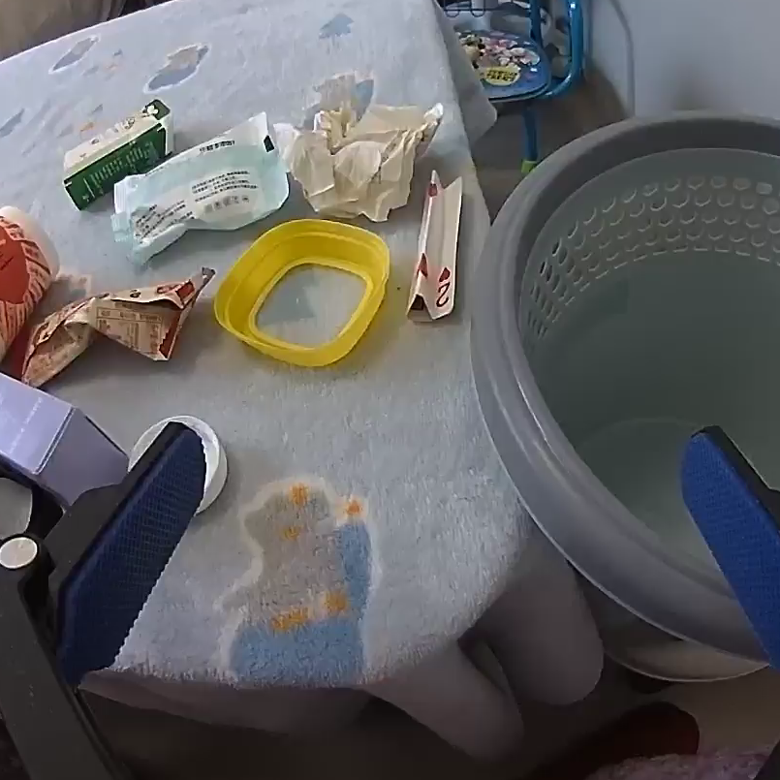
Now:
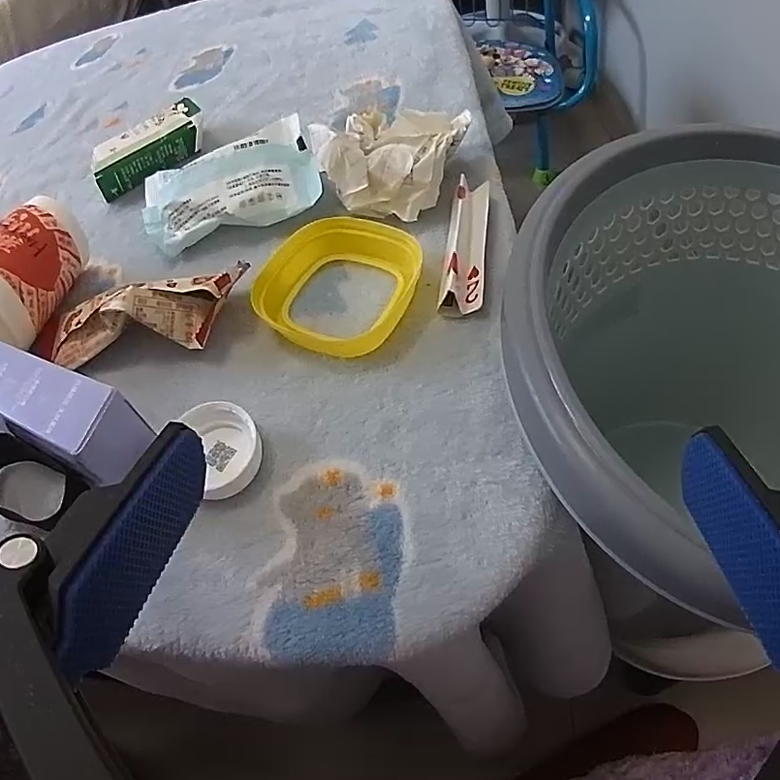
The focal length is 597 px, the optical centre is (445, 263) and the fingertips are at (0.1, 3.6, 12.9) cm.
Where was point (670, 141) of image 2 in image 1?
[651, 131]
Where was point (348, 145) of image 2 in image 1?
[313, 144]
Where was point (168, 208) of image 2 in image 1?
[135, 214]
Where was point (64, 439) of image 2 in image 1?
[25, 459]
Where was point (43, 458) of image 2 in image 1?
[13, 475]
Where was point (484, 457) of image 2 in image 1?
[456, 473]
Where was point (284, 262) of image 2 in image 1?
[250, 267]
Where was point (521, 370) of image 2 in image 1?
[489, 379]
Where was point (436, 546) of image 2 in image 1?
[406, 567]
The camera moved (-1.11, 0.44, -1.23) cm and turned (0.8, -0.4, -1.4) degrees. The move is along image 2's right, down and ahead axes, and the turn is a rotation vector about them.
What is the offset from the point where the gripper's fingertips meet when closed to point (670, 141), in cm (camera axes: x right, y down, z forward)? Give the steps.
Same point in image 1: (651, 131)
Lens distortion: too large to triangulate
Depth by eye ≈ 29.3 cm
Right of the camera ≈ 11.8 cm
Down from the camera ≈ -6.4 cm
From the fingertips = (right, down, depth) - fingertips = (11.8, -6.4, 29.3) - (0.1, 3.6, 12.9) = (11.7, -10.0, 16.4) cm
Between the fingers? no
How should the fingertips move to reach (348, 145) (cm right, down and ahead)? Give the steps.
Same point in image 1: (313, 144)
Lens distortion: too large to triangulate
Depth by eye ≈ 28.7 cm
Right of the camera ≈ -4.8 cm
Down from the camera ≈ -5.8 cm
From the fingertips = (right, down, depth) - fingertips = (-4.8, -5.8, 28.7) - (0.1, 3.6, 12.9) = (-4.9, -9.4, 15.8) cm
Between the fingers? no
